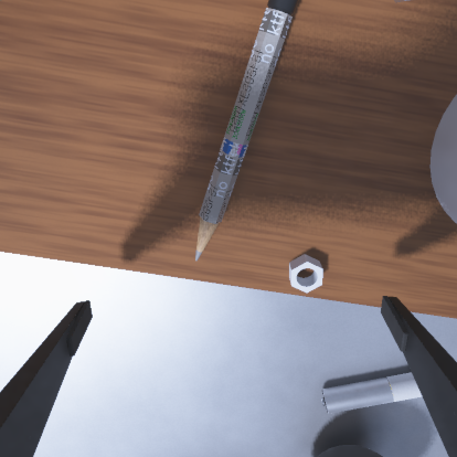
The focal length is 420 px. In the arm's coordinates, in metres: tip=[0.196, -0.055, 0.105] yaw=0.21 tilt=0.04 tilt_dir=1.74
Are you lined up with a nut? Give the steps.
Nut: pixel (308, 280)
Where the gripper would land: (235, 273)
Gap right in the picture ≈ 0.030 m
Gap up in the picture ≈ -0.001 m
Picture right, in the arm's axes = (cos(yaw), sin(yaw)) = (cos(0.21), sin(0.21)) = (0.978, 0.208)
Picture up, in the arm's axes = (-sin(yaw), cos(yaw)) = (-0.208, 0.978)
Move = gap right × picture right + gap up × picture up = 0.030 × (0.978, 0.208) + (-0.001) × (-0.208, 0.978) = (0.030, 0.005) m
Goal = tip + move = (0.196, -0.055) + (0.030, 0.005) = (0.226, -0.050) m
Distance to move = √(0.030² + 0.005²) = 0.030 m
Lined up (within 0.02 m)? 0.030 ≥ 0.02, so no
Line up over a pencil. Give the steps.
Pencil: pixel (248, 104)
Where the gripper would land: (235, 273)
Gap right in the picture ≈ 0.005 m
Gap up in the picture ≈ 0.073 m
Picture right, in the arm's axes = (cos(yaw), sin(yaw)) = (cos(0.21), sin(0.21)) = (0.978, 0.208)
Picture up, in the arm's axes = (-sin(yaw), cos(yaw)) = (-0.208, 0.978)
Move = gap right × picture right + gap up × picture up = 0.005 × (0.978, 0.208) + 0.073 × (-0.208, 0.978) = (-0.010, 0.072) m
Goal = tip + move = (0.196, -0.055) + (-0.010, 0.072) = (0.186, 0.017) m
Distance to move = √((-0.010)² + 0.072²) = 0.073 m
Already lined up (within 0.02 m)? 0.073 ≥ 0.02, so no
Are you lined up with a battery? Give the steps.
Battery: pixel (370, 393)
Where the gripper would land: (235, 273)
Gap right in the picture ≈ 0.060 m
Gap up in the picture ≈ -0.058 m
Picture right, in the arm's axes = (cos(yaw), sin(yaw)) = (cos(0.21), sin(0.21)) = (0.978, 0.208)
Picture up, in the arm's axes = (-sin(yaw), cos(yaw)) = (-0.208, 0.978)
Move = gap right × picture right + gap up × picture up = 0.060 × (0.978, 0.208) + (-0.058) × (-0.208, 0.978) = (0.071, -0.044) m
Goal = tip + move = (0.196, -0.055) + (0.071, -0.044) = (0.267, -0.099) m
Distance to move = √(0.071² + (-0.044)²) = 0.084 m
Lined up (within 0.02 m)? 0.084 ≥ 0.02, so no
